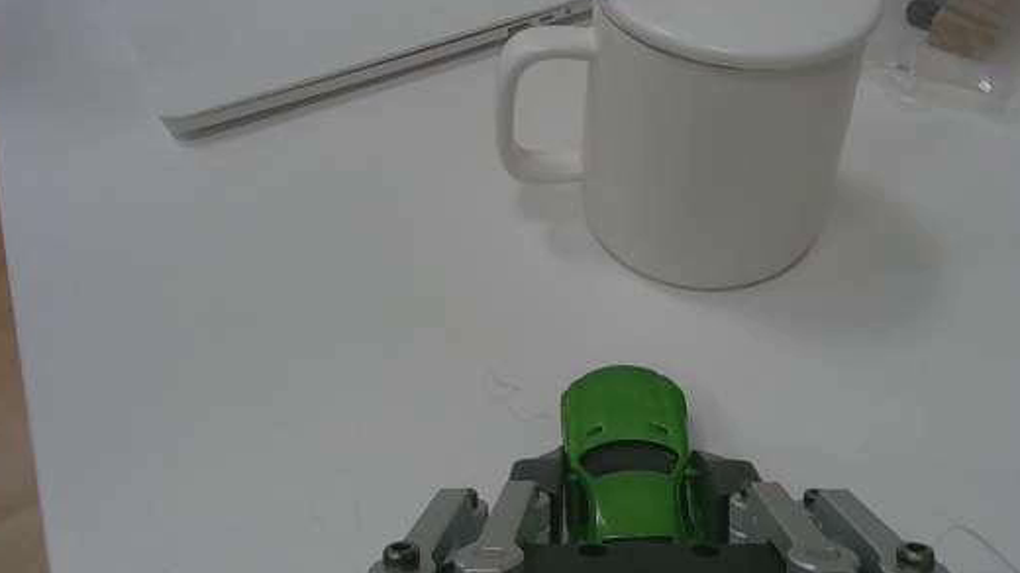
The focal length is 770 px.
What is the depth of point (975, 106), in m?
0.343
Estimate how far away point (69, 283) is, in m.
0.272
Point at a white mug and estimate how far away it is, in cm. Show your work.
Position in the image: (705, 163)
Edge pixels: (498, 83), (838, 162)
Size in the image = √((838 - 498)² + (162 - 83)²) = 349 px
Real size ≈ 11.4 cm
Depth = focal length × real size / size in the image = 770 × 11.4 / 349 = 25.2 cm
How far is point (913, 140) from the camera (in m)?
0.329
